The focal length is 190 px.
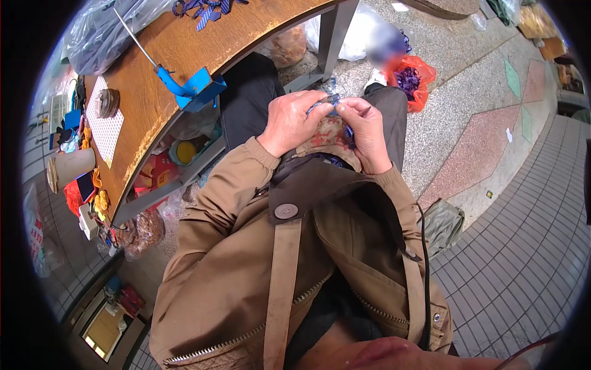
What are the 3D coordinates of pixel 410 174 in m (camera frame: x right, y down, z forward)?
(0.554, -0.053, 0.969)

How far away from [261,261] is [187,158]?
82.6 centimetres

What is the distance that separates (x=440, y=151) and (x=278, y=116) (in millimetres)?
1040

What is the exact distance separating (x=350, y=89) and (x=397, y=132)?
1.785 feet

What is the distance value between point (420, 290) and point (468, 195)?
128.7 cm

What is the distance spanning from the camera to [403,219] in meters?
0.330

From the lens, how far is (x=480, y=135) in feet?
2.805

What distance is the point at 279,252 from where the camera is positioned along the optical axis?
16.6 cm

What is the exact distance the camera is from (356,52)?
702 mm

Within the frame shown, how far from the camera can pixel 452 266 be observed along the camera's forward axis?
95.1 centimetres

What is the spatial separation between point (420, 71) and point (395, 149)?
2.282ft

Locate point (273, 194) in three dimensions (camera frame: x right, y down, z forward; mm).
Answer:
(-48, 14, 230)

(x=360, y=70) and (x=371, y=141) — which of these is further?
(x=360, y=70)

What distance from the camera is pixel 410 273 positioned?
0.169 m

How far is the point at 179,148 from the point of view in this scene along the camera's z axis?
74.1 centimetres

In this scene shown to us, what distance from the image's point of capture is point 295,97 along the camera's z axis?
0.268 metres

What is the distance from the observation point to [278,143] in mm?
287

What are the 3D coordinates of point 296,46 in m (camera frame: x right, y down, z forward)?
(-0.079, -0.658, 0.727)

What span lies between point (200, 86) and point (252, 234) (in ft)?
0.695

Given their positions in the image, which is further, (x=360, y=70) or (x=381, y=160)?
(x=360, y=70)
